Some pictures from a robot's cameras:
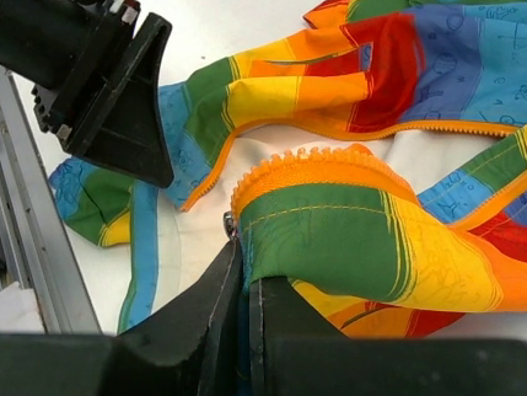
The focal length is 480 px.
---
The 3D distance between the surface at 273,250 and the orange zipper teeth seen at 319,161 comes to 2.8 cm.
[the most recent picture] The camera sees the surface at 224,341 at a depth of 8.2 cm.
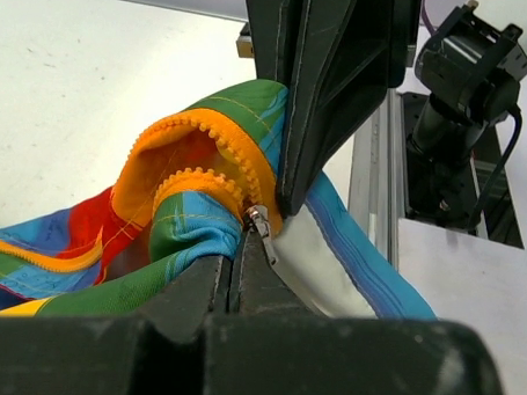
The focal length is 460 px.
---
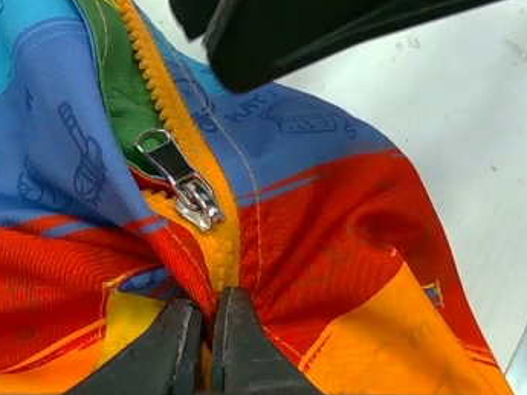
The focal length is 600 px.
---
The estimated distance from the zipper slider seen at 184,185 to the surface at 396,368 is 7.4 cm.
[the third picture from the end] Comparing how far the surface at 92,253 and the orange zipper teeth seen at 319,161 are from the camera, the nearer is the orange zipper teeth seen at 319,161.
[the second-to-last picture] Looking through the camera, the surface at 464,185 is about 46.1 cm away.
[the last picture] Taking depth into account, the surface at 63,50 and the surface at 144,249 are 4.9 cm apart.
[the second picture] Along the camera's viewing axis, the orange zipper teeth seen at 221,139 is 13.7 cm out.
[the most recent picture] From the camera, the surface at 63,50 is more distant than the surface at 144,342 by 3.5 cm.
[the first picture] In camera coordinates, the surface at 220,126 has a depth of 41.8 cm.
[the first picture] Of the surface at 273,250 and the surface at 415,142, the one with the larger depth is the surface at 415,142.
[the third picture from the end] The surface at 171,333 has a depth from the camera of 7.9 cm.
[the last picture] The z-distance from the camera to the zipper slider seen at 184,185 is 13.9 cm.
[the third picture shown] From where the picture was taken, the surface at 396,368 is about 15.7 cm away.
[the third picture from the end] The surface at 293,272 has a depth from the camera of 11.1 cm.
